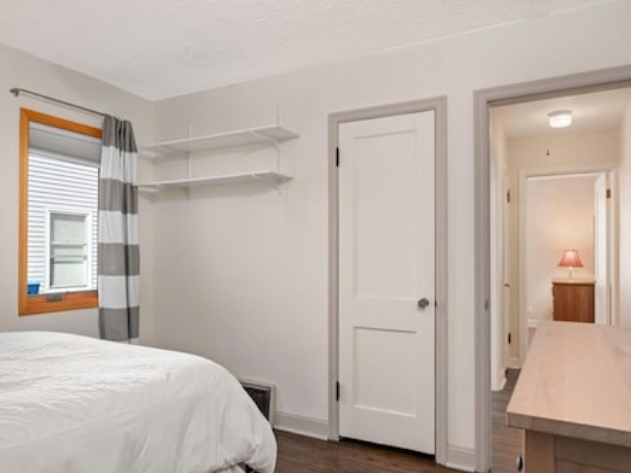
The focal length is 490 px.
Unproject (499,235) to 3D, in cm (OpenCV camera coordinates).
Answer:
(173, -1, 473)

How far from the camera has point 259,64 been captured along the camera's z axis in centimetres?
335

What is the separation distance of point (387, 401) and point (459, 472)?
56 centimetres

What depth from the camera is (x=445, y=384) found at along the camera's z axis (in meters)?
2.88

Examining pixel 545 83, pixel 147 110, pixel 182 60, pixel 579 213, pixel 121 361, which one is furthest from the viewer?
pixel 579 213

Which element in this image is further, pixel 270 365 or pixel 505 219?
pixel 505 219

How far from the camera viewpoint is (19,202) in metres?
3.01

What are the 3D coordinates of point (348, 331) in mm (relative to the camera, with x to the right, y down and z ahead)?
(214, 624, 3194)

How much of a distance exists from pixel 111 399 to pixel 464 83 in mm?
2520

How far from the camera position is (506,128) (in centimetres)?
501

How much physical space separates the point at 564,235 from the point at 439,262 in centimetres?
511

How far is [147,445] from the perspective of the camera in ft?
4.89

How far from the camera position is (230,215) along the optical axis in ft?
12.1

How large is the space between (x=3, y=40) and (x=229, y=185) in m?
1.68

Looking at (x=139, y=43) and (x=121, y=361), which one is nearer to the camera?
(x=121, y=361)

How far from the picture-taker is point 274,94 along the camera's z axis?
3507 mm

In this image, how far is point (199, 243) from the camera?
3.80 meters

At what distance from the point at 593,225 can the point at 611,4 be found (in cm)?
508

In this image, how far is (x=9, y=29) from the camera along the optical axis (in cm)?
275

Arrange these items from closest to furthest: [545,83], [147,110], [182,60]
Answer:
[545,83] → [182,60] → [147,110]

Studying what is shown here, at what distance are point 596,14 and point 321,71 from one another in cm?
156

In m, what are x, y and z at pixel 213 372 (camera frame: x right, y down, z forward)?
(-0.40, 0.54, 1.89)

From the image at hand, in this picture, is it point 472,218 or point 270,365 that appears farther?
point 270,365
